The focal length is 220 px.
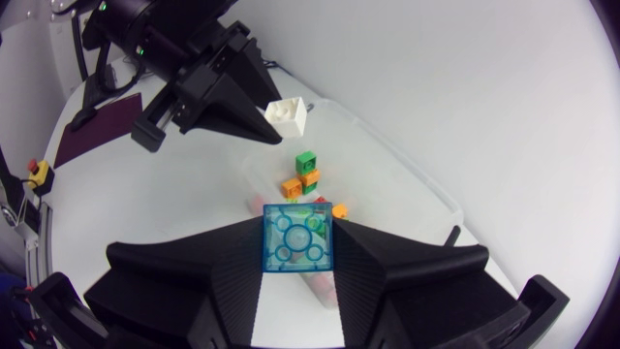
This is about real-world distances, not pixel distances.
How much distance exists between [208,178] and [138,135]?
331 millimetres

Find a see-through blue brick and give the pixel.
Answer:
[297, 236]

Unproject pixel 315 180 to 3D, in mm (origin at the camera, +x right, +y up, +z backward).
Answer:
(26, -32, -403)

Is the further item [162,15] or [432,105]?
[432,105]

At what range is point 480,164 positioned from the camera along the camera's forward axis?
14.59 inches

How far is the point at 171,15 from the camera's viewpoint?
96mm

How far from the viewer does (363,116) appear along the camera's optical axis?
0.621 metres

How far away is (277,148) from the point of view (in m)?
0.352

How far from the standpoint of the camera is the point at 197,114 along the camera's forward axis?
13.0cm

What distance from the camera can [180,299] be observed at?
3.3 centimetres

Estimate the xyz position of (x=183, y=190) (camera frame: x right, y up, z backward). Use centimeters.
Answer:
(-22.9, -5.3, -38.5)

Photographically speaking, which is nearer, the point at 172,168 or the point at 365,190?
the point at 365,190

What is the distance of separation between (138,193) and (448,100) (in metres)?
0.687

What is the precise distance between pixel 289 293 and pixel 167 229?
23.3cm

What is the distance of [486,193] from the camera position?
0.371 meters

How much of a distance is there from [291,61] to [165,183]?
2.120 ft

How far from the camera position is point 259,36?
91.3 cm

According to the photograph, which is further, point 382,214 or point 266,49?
point 266,49
